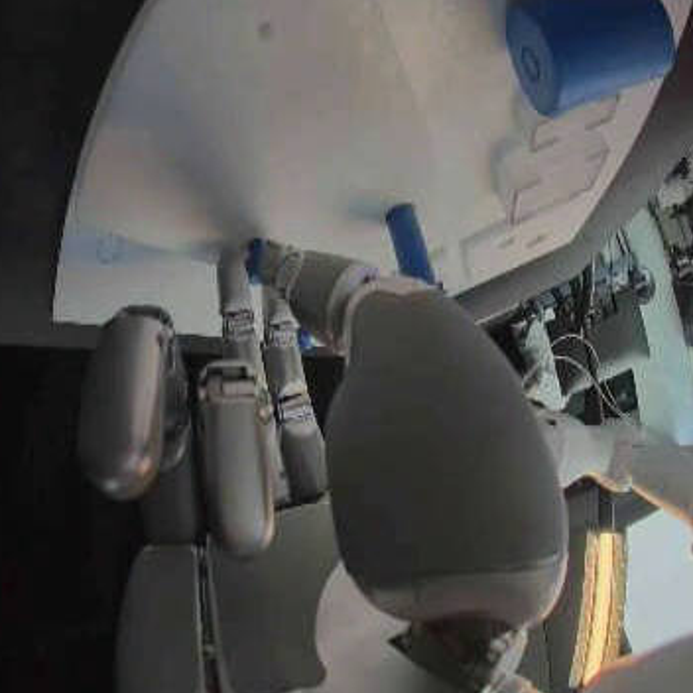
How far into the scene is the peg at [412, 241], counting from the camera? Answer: Approximately 0.120 m.
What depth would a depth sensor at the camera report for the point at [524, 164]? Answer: Approximately 0.109 m.
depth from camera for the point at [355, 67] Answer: Approximately 0.068 m.
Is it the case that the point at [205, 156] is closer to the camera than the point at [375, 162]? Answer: Yes.
